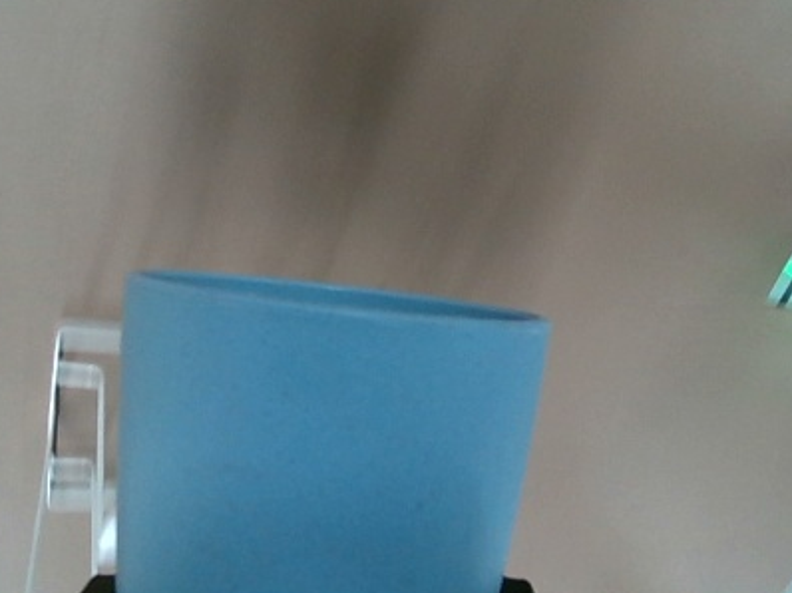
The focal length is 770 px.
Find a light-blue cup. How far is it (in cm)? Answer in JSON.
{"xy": [323, 438], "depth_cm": 10.2}
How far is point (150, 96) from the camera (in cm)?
40.7
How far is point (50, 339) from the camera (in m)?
0.467
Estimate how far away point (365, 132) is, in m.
0.447
